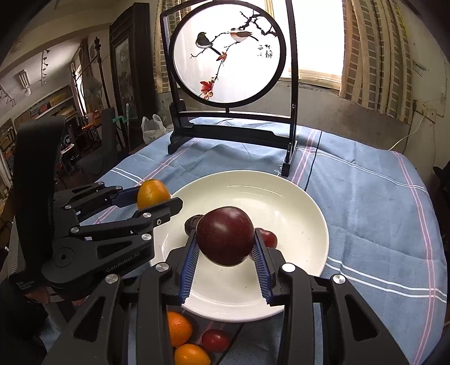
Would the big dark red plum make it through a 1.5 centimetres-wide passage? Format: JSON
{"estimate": false}

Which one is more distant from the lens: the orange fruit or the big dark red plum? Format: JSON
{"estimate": "orange fruit"}

